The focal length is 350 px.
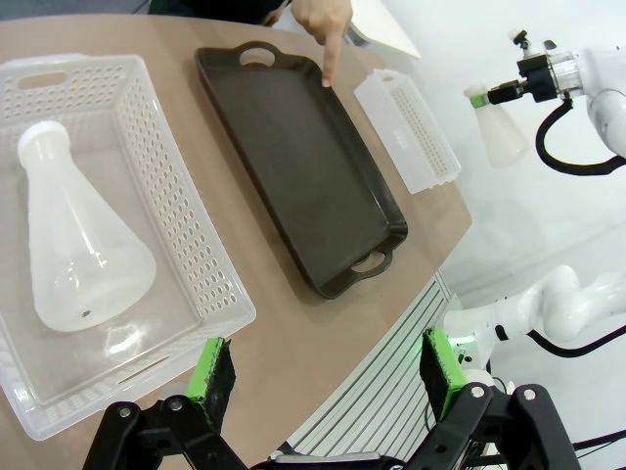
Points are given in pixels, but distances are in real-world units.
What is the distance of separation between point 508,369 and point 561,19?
1.749 m

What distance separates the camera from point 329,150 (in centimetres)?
59.2

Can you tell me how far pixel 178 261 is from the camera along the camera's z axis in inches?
13.16

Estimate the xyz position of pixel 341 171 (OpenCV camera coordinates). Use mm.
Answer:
(49, -116, 595)

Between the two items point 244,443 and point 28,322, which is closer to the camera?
point 28,322

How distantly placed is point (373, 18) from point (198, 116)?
1027mm

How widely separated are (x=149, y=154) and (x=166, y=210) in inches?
2.33

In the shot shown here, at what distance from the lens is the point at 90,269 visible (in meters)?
0.211

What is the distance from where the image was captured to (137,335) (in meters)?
0.288

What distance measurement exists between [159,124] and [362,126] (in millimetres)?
501

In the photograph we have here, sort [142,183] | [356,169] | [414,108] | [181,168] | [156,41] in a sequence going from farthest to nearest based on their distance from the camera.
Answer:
[414,108]
[356,169]
[156,41]
[142,183]
[181,168]

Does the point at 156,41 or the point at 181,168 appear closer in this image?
the point at 181,168

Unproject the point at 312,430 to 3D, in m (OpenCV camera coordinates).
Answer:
(-0.001, 0.320, 0.538)

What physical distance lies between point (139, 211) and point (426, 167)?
57.2 centimetres

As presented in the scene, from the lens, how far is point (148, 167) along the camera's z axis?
0.323 metres

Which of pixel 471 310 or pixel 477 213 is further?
pixel 477 213

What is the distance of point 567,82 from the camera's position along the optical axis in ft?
1.538

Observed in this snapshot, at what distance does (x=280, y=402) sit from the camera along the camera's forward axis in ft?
1.199

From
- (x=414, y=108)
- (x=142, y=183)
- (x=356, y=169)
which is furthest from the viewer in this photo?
(x=414, y=108)

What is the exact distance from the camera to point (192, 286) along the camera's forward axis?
33.2 cm

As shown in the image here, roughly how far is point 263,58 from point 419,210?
45.3cm

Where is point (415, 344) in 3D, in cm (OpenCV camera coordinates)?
(25.2, 25.6, 82.2)

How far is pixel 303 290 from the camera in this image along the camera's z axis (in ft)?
1.469
